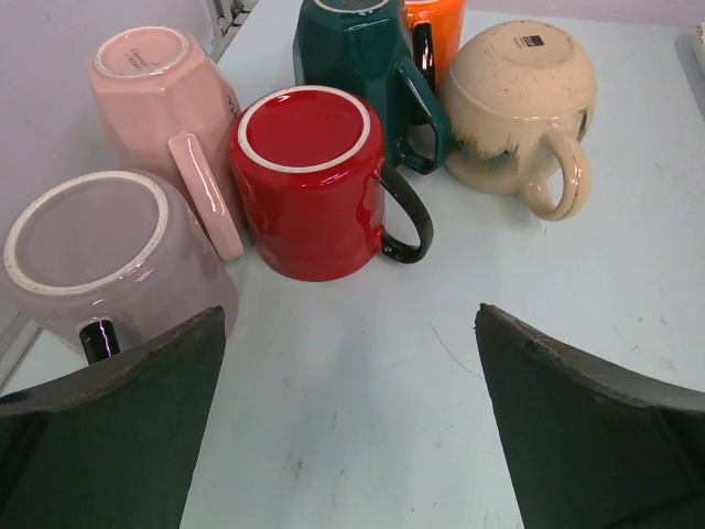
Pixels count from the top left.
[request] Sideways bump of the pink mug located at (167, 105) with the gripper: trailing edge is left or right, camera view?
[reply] right
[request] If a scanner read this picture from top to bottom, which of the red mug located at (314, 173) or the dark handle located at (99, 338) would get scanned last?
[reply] the dark handle
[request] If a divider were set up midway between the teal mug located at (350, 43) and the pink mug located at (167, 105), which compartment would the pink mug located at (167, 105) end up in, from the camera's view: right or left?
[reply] left
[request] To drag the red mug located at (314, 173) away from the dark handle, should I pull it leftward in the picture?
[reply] no
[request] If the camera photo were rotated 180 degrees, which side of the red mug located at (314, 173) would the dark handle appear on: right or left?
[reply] right
